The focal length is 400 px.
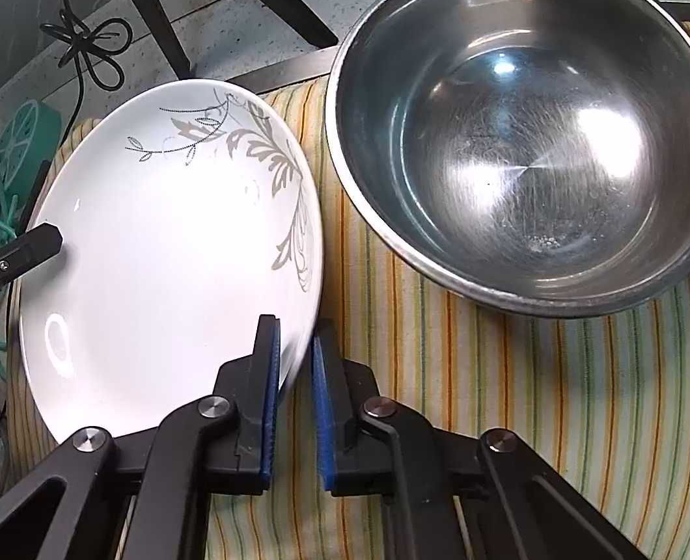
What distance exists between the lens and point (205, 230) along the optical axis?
0.165 metres

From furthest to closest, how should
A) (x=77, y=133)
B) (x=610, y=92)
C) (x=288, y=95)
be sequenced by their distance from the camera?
(x=77, y=133), (x=288, y=95), (x=610, y=92)

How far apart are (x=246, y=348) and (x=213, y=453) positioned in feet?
0.258

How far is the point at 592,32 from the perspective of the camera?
3.56 inches

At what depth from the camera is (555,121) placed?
0.367ft

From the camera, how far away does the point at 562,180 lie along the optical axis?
0.112 meters

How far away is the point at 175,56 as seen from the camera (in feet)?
0.703

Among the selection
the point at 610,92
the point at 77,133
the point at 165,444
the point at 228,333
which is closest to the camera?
the point at 165,444

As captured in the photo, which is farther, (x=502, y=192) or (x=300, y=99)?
(x=300, y=99)

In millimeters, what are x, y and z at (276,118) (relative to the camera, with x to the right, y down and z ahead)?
(-23, -56, 130)

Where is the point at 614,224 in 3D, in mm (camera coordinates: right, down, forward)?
(81, -13, 100)

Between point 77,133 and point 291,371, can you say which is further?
point 77,133

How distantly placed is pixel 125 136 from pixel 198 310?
10.2 cm

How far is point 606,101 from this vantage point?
0.329ft

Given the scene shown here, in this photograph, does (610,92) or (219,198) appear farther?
(219,198)

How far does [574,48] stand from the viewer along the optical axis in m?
0.098

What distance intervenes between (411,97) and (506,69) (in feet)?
0.117

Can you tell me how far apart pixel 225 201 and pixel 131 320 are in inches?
2.91

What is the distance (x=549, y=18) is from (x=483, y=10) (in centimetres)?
2.3

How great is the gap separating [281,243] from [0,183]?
0.319 m

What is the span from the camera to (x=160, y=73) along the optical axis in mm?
255

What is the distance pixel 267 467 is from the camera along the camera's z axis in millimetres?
71

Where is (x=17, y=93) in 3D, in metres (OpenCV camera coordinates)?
(-0.371, -0.204, 0.307)
